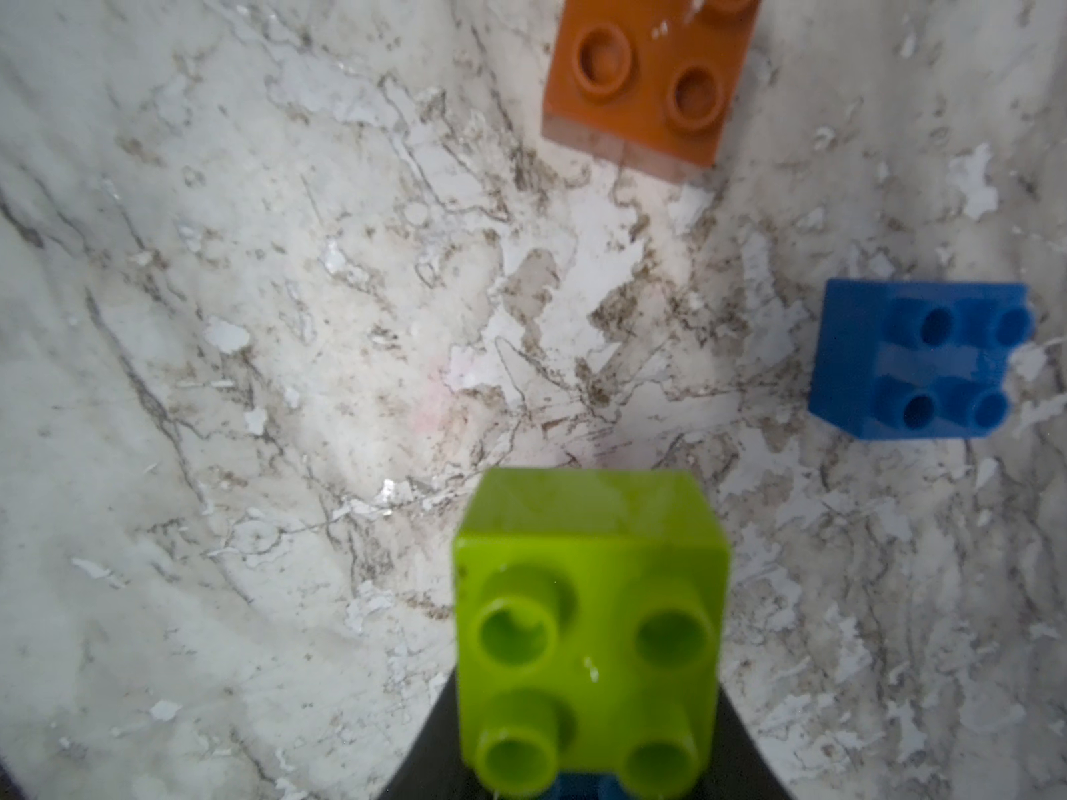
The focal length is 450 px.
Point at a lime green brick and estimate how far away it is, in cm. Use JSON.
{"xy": [563, 671], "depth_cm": 5.9}
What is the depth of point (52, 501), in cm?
10.5
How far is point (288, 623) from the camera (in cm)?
11.9
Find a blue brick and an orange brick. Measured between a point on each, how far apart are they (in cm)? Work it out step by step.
Blue brick: pixel (914, 343), depth ≈ 8.8 cm
Orange brick: pixel (647, 59), depth ≈ 7.5 cm
Gap in the image plane ≈ 6.9 cm
Depth gap = 8.8 - 7.5 = 1.3 cm
Total distance = sqrt(gap in the image plane^2 + depth gap^2) = sqrt(6.9^2 + 1.3^2) = 7.0 cm
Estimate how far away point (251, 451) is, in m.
0.11
